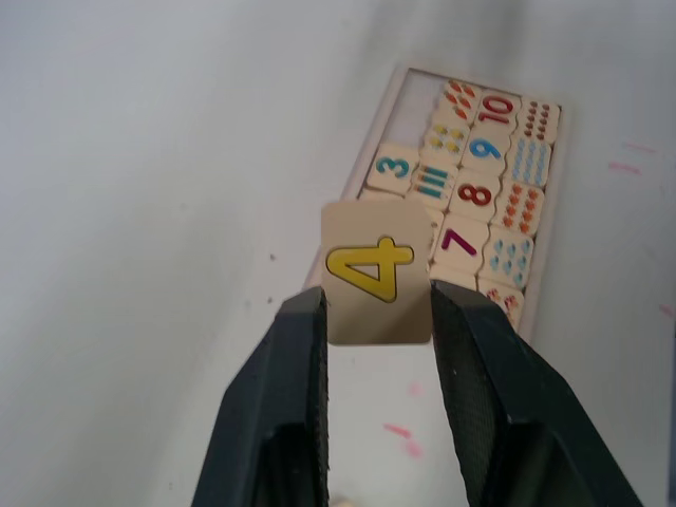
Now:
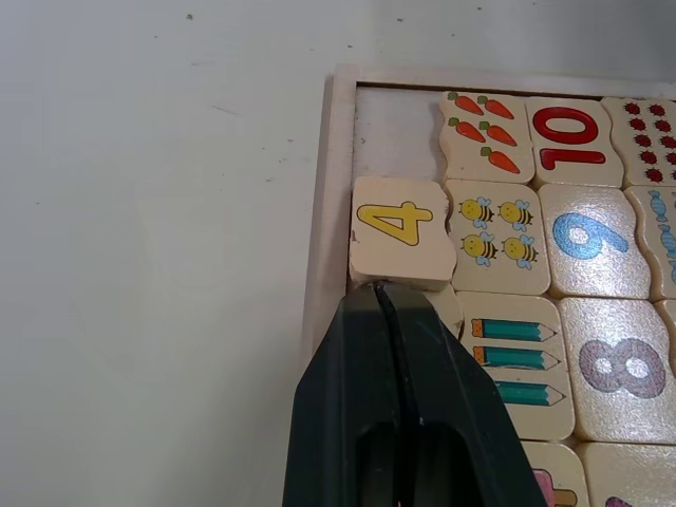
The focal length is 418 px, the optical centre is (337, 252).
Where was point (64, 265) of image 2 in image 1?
[274, 116]
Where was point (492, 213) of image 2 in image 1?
[447, 131]
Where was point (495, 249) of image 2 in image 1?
[442, 144]
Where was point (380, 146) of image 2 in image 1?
[410, 97]
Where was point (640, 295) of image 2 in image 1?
[495, 174]
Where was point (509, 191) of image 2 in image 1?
[458, 125]
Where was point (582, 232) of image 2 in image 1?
[482, 147]
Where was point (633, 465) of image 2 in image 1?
[463, 222]
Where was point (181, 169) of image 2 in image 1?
[324, 90]
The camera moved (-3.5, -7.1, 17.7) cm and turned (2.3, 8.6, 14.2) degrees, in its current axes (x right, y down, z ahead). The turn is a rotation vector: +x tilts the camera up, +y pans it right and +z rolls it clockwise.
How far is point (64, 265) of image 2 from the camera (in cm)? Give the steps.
In image 1: (274, 116)
Lens distortion: small
Corrected for the turn = (274, 116) rotated by (-2.3, -8.6, -14.2) degrees = (179, 157)
Parallax in x = 179 - 64 = 115 px
Pixels from centre = 179 - 337 = -158 px
Depth = (focal length * move right - pixels from centre * move ahead) / parallax = (418 * (-3.5) - (-158) * 17.7) / 115 = (-1463 - (-2796.6)) / 115 = 1333.6 / 115 = 11.6 cm
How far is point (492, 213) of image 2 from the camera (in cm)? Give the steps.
In image 1: (447, 131)
Lens distortion: small
Corrected for the turn = (447, 131) rotated by (-2.3, -8.6, -14.2) degrees = (352, 136)
Parallax in x = 352 - 492 = -140 px
Pixels from centre = 352 - 337 = 15 px
Depth = (focal length * move right - pixels from centre * move ahead) / parallax = (418 * (-3.5) - 15 * 17.7) / (-140) = (-1463 - 265.5) / (-140) = -1728.5 / (-140) = 12.3 cm
